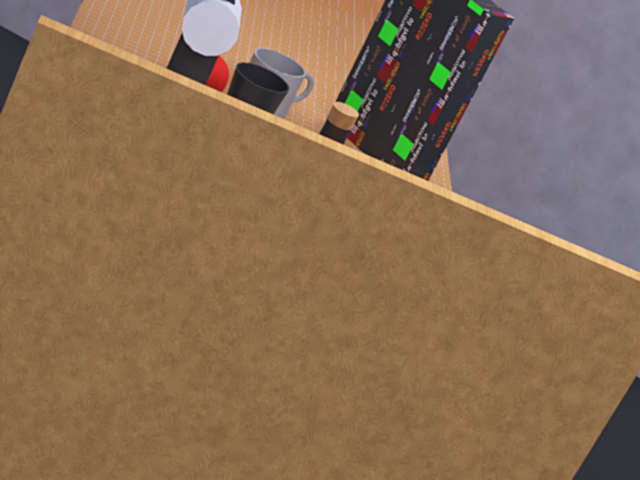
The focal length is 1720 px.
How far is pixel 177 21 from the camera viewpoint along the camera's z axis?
278.4cm

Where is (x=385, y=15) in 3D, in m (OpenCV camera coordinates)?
(0.099, -0.340, 2.610)

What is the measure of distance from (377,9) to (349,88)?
0.701 metres

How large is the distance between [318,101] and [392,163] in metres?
0.216

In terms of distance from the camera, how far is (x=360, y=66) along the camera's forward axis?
8.679 feet

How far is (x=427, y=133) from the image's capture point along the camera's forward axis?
2551mm

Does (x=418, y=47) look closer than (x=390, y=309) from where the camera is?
No

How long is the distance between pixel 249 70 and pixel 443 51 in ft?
0.975

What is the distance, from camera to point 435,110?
2541mm

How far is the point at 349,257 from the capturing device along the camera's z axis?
1623 millimetres

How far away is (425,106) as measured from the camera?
2.554 meters

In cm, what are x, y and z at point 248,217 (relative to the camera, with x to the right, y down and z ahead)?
(-6.7, -2.1, 160.7)

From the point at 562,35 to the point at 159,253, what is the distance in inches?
119.05

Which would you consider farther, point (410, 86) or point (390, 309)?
point (410, 86)

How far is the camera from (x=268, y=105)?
7.860 ft

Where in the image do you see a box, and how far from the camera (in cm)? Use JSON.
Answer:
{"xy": [420, 77], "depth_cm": 256.1}

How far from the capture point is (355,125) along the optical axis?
2.652 meters

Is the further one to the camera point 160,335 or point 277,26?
point 277,26
